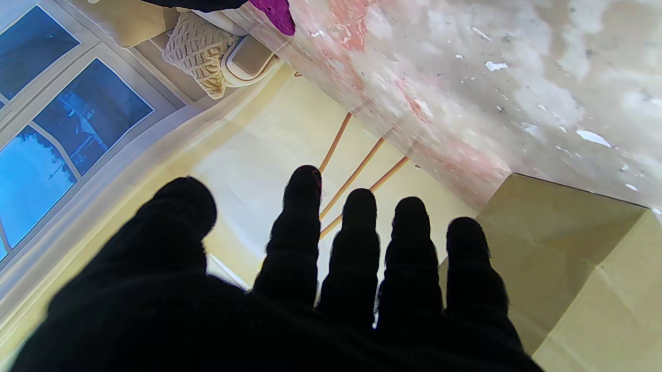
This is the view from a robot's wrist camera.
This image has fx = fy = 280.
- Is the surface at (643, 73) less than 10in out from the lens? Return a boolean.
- true
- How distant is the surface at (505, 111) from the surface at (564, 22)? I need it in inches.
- 3.1in
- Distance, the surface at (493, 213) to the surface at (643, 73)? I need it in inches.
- 6.9in
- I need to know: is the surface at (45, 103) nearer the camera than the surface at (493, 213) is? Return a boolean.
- false
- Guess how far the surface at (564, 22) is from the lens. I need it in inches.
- 4.5in
